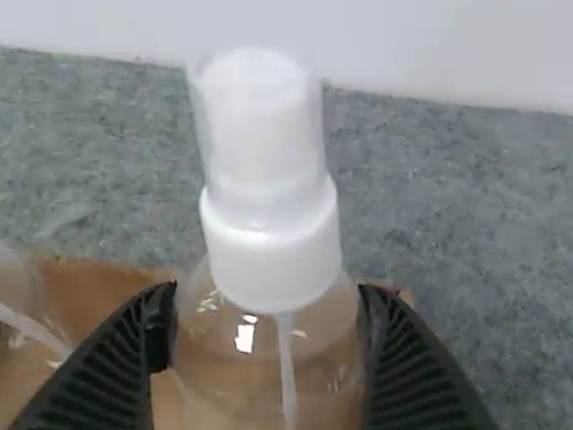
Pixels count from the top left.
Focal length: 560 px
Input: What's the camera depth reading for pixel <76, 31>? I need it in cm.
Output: About 31.1 centimeters.
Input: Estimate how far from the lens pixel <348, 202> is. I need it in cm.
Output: About 26.8 centimeters.
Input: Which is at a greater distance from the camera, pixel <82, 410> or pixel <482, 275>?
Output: Pixel <482, 275>.
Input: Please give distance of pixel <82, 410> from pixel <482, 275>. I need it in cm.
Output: About 19.1 centimeters.
